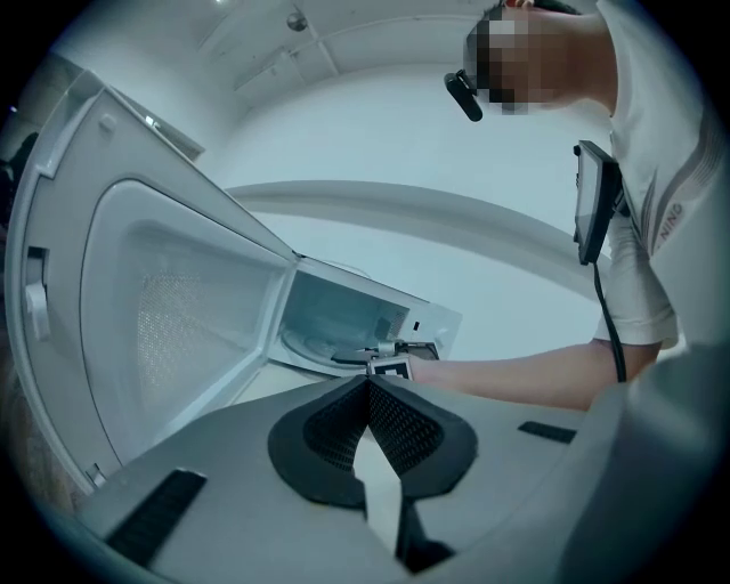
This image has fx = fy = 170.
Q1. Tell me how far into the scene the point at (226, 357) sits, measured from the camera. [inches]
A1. The point at (226, 357) lies at roughly 7.2 inches from the camera.

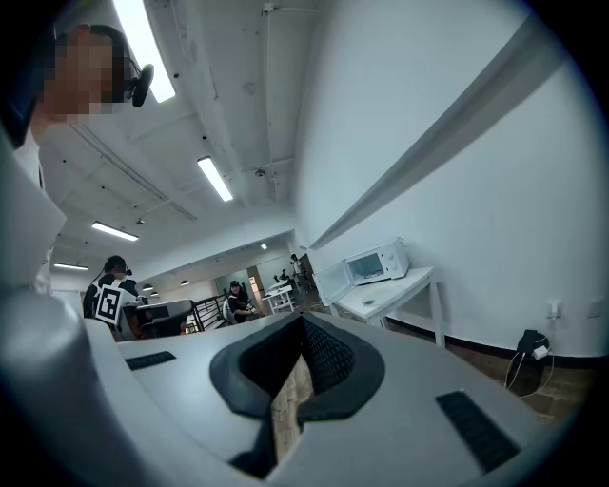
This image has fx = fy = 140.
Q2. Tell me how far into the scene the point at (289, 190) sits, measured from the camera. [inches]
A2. The point at (289, 190) lies at roughly 148.6 inches from the camera.

